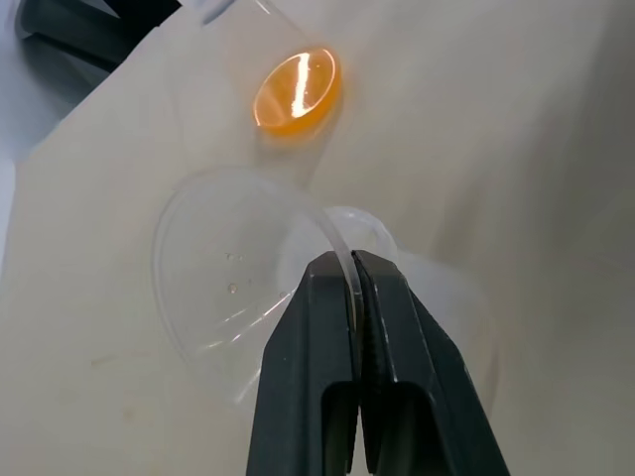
- I'm checking: the orange liquid near (295, 91) further than 60 cm from the camera? Reply YES or NO.
- NO
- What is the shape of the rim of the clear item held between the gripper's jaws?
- Round
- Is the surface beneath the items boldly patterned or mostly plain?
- Mostly plain
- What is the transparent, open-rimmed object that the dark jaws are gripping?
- It appears to be a clear cup or similar open vessel.
